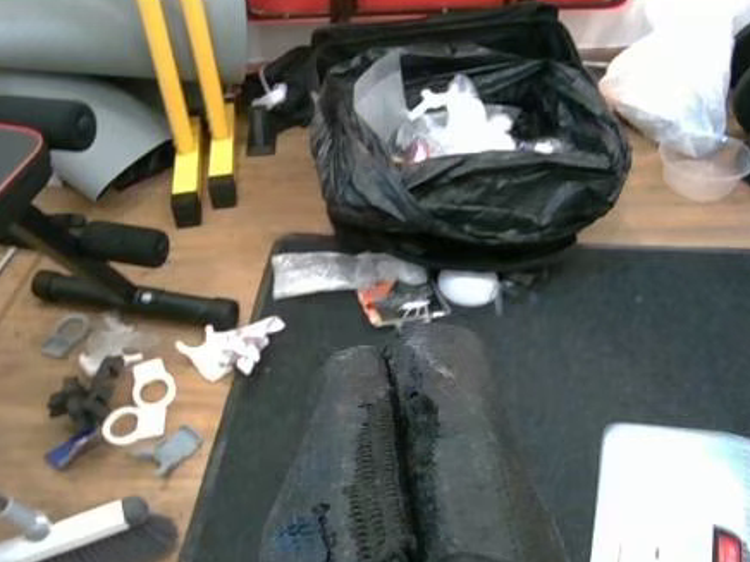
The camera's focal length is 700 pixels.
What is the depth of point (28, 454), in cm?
99.1
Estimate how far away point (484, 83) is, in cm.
120.2
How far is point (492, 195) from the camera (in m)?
1.091
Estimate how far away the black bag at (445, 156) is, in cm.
107.1
